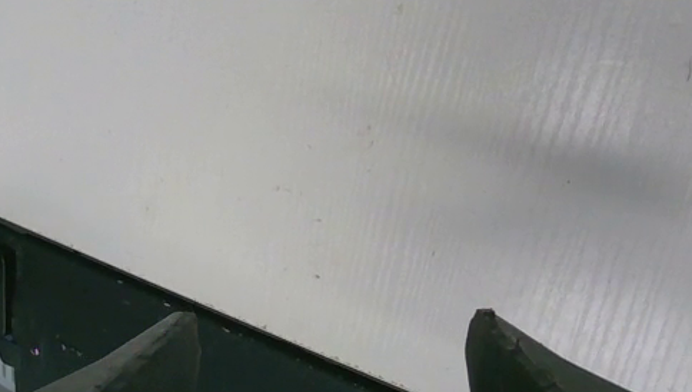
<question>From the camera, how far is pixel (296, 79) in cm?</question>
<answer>30.3 centimeters</answer>
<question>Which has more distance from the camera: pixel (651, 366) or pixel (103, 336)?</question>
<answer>pixel (103, 336)</answer>
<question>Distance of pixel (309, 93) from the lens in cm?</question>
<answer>30.0 centimeters</answer>
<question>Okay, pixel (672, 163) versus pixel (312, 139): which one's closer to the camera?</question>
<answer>pixel (672, 163)</answer>
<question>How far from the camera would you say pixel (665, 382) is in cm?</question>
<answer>24.4 centimeters</answer>
